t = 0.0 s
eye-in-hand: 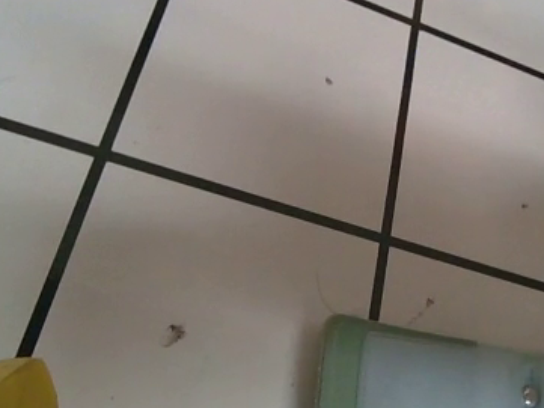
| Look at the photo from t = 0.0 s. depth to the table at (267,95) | 21.8 centimetres |
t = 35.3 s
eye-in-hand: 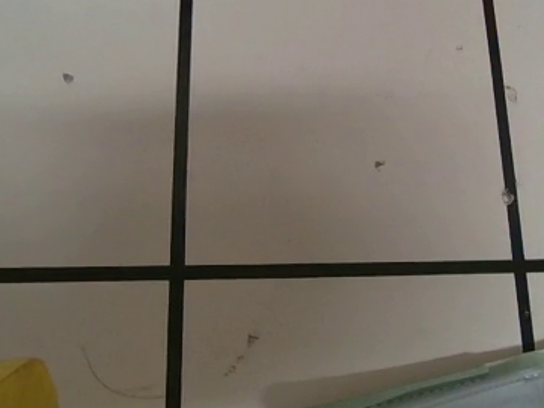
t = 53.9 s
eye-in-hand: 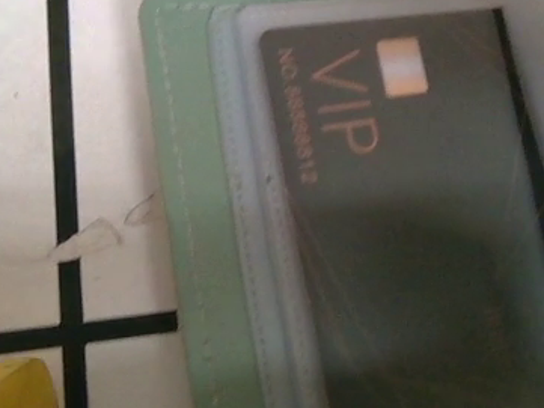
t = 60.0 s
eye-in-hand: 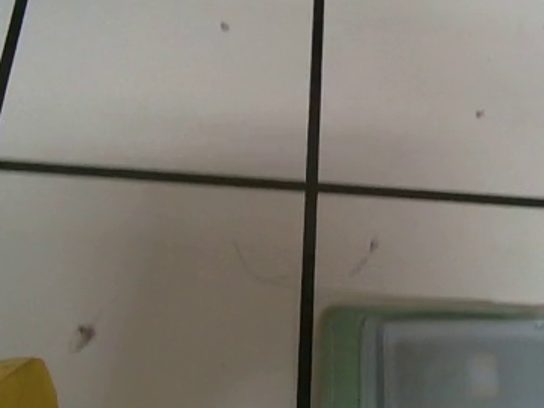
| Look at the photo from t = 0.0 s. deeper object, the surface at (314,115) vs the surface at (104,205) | the surface at (314,115) |
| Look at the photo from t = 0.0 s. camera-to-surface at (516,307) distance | 21.6 centimetres |
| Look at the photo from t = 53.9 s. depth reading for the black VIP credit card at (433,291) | 10.6 centimetres |
